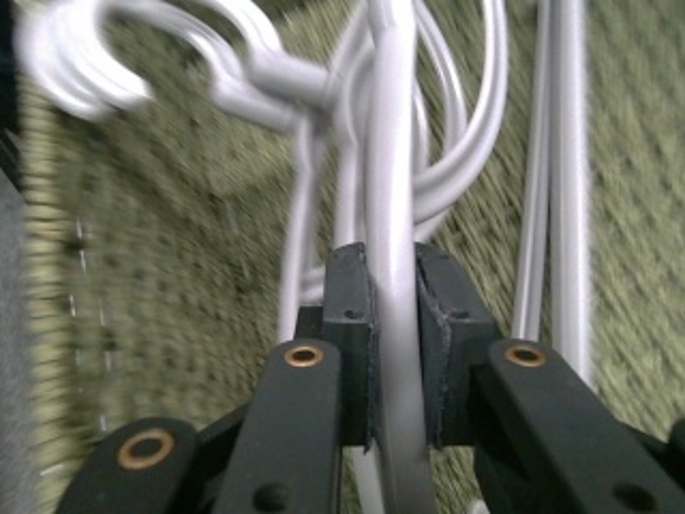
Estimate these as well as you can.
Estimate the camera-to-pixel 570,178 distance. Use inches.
7.8 inches

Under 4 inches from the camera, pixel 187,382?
no

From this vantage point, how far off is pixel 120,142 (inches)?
6.3 inches

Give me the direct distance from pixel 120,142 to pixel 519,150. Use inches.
6.5 inches

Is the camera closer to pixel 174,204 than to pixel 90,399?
no

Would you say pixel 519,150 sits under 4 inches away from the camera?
no

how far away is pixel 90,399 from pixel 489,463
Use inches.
3.2 inches

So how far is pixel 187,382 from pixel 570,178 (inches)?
6.7 inches

